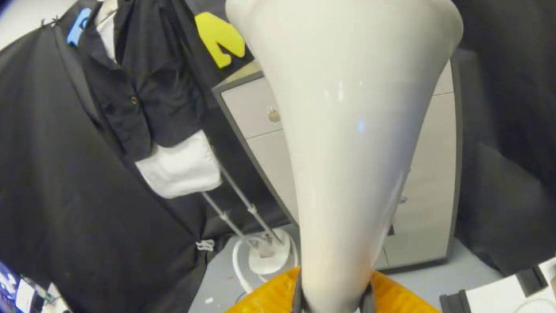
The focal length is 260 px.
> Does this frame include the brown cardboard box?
no
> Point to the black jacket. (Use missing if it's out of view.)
<145, 68>
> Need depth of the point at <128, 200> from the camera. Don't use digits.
one hundred thirty-seven centimetres
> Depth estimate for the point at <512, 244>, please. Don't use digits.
fifty-five centimetres
